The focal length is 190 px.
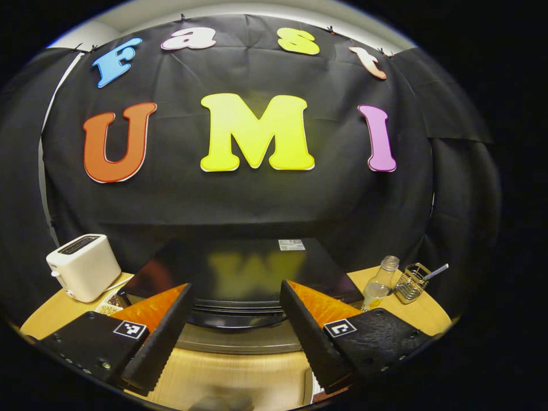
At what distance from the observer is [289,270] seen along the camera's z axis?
242 mm

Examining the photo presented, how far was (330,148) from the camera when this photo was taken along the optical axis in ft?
1.732

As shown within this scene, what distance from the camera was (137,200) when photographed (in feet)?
1.380

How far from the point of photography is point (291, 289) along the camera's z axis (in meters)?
0.128

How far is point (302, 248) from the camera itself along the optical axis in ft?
1.026

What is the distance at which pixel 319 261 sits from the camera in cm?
26.7

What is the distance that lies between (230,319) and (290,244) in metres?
0.204

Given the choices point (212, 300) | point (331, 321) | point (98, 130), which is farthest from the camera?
point (98, 130)

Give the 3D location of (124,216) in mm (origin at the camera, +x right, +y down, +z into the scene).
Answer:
(-443, 34, 412)

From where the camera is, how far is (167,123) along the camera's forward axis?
1.328 ft

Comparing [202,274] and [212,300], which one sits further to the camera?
[202,274]

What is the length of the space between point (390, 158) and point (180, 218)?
762mm

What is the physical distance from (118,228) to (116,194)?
120 millimetres

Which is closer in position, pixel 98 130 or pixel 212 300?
pixel 212 300

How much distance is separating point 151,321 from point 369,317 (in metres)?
0.122

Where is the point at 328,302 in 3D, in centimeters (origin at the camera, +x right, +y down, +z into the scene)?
(4.0, 7.2, 10.4)

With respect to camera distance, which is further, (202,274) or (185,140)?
(185,140)

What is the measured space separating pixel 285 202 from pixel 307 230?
0.125m

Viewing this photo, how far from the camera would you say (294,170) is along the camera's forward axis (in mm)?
518

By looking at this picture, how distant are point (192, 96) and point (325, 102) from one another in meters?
0.418

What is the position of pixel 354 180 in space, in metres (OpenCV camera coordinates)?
(0.271, -0.093, 0.564)

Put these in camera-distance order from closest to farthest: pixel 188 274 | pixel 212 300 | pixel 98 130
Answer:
pixel 212 300
pixel 188 274
pixel 98 130

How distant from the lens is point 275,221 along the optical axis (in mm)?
528
